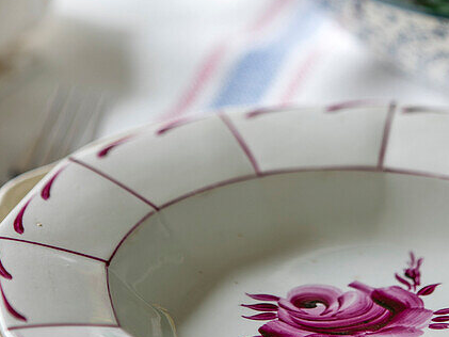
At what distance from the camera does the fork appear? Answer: 24.1 inches
